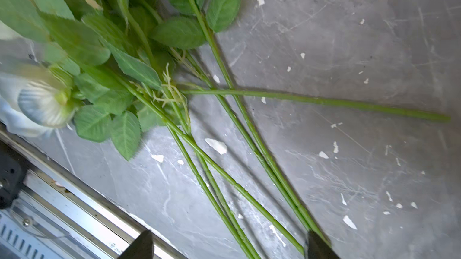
Aligning the claw with the stem @ 425,115 in the gripper's frame takes 18.7 centimetres right and 1.1 centimetres up.
The hand-frame displacement from the fingertips to the bloom @ 36,107 is 17.8 centimetres left, 1.7 centimetres up and 11.3 centimetres forward.
I need to move sideways to line up with the green leaf @ 222,10, and the move is 0.5 centimetres left.
The tool-frame vertical offset from the gripper line to the green leaf @ 222,10 comes out to 9.3 centimetres up.
